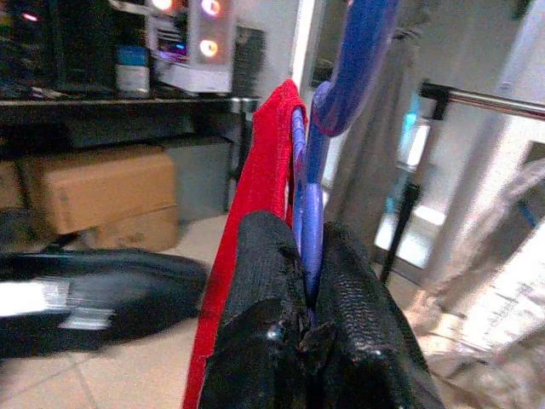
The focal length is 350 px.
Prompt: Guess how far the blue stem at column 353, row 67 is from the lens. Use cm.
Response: ~6.0 cm

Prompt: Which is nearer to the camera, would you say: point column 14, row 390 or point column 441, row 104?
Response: point column 441, row 104

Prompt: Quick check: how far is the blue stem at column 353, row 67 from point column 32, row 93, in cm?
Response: ~123.0 cm

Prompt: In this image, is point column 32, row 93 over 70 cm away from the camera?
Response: yes

